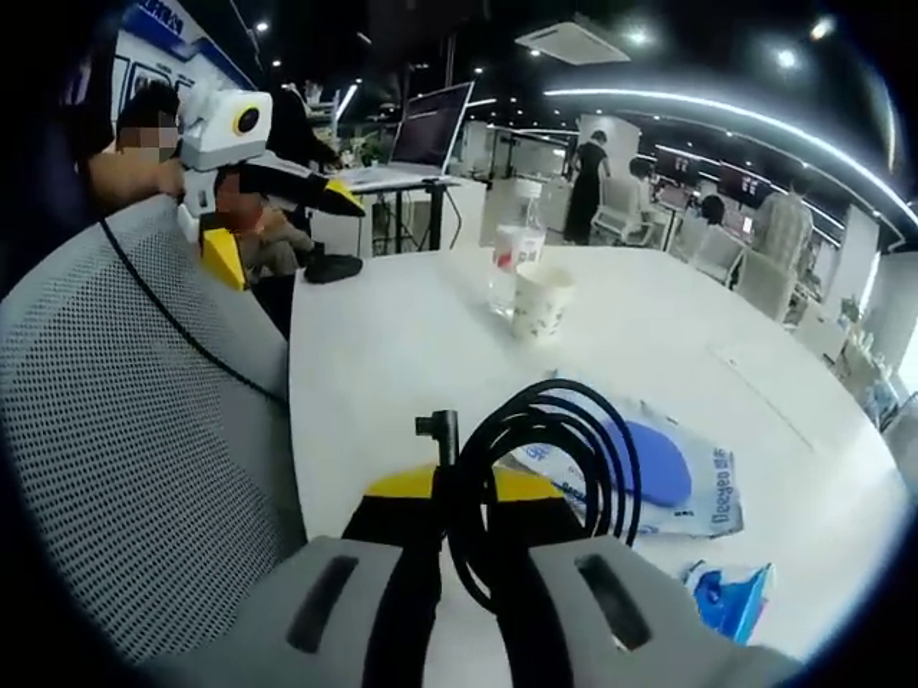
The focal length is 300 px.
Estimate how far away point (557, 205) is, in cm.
402.4
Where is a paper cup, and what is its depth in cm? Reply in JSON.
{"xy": [542, 285], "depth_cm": 30.6}
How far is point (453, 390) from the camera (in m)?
0.28
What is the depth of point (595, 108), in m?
3.71
